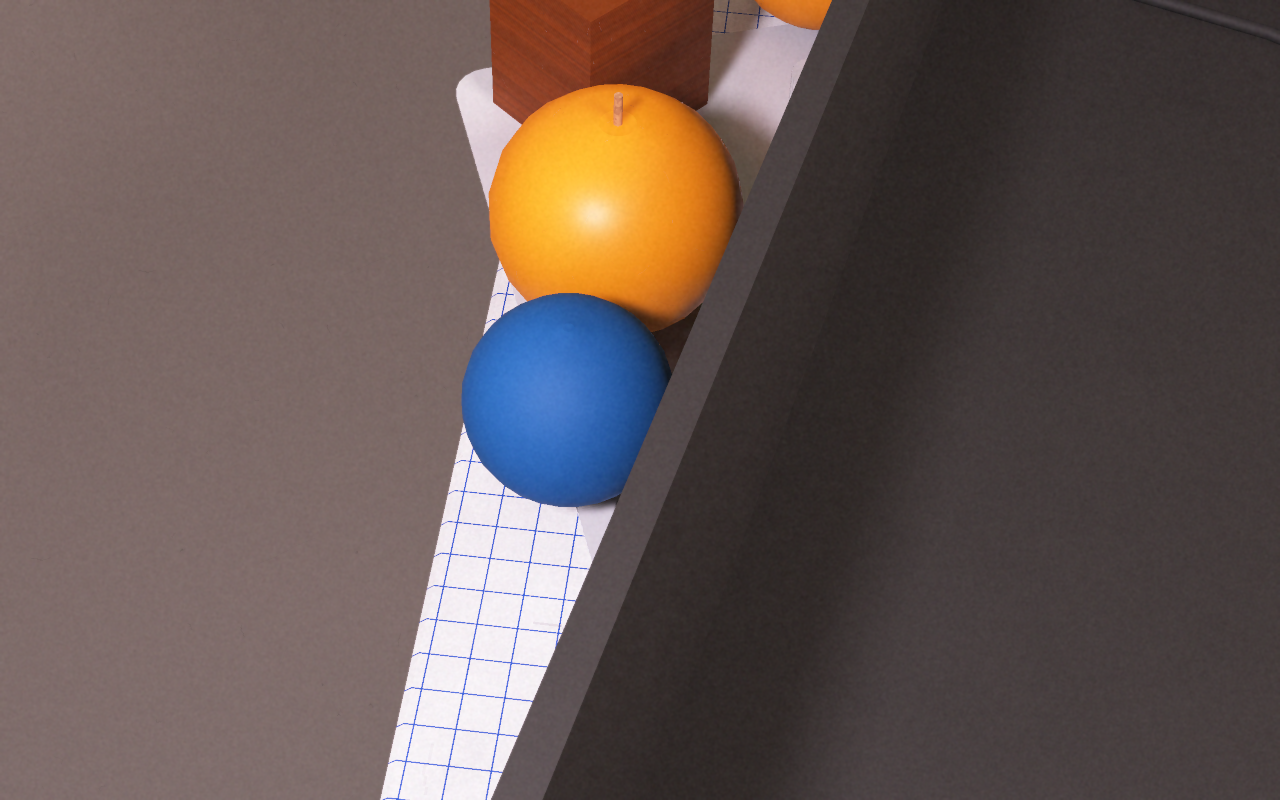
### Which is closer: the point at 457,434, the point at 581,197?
The point at 581,197

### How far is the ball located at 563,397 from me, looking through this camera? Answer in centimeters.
54.3 centimeters

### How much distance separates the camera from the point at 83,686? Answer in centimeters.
149.6 centimeters

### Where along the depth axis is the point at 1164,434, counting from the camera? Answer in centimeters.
60.4 centimeters

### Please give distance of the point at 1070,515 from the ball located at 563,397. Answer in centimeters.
14.7 centimeters

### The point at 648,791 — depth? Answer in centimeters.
52.5 centimeters

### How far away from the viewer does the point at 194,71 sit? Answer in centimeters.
191.8 centimeters

